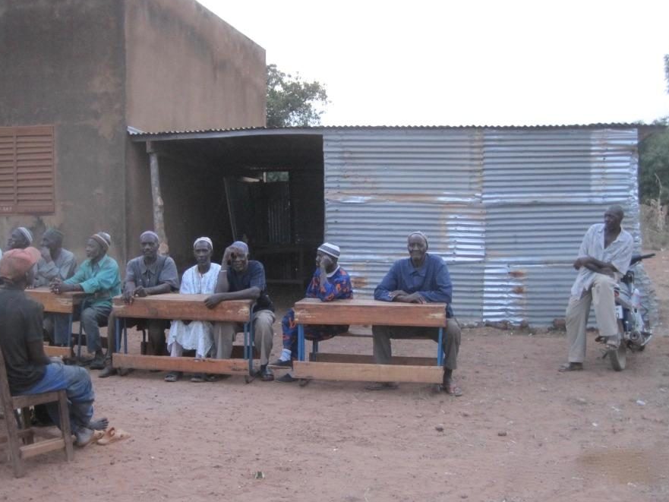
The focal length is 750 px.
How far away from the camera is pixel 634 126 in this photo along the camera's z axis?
9.41 metres

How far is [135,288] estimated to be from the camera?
7.21 m

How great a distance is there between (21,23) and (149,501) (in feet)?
30.8

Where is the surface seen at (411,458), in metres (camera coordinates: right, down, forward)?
(0.49, 1.34, 4.79)

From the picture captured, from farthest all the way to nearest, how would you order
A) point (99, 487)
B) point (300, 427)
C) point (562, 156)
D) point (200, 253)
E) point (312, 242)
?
point (312, 242)
point (562, 156)
point (200, 253)
point (300, 427)
point (99, 487)

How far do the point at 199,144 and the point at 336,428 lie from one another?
7.33 meters

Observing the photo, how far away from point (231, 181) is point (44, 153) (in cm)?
441

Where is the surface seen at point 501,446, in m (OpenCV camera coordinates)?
(1.14, 1.33, 5.07)

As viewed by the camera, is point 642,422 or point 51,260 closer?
point 642,422

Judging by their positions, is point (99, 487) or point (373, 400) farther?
point (373, 400)

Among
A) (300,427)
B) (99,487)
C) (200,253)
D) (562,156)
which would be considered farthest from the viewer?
(562,156)

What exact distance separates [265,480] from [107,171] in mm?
7579

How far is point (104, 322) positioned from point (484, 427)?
405cm

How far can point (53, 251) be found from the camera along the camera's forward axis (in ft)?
26.0

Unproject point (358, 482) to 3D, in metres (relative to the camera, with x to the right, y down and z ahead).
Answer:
(0.14, 1.36, 4.35)

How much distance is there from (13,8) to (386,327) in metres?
8.26

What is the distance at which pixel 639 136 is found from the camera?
9.68 meters

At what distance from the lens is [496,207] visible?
9.87 metres

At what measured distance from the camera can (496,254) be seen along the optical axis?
9879 mm

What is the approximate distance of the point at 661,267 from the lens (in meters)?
17.5

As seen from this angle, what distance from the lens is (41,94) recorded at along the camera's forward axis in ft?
36.7

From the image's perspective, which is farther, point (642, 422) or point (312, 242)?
point (312, 242)

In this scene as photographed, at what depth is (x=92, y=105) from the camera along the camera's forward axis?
432 inches
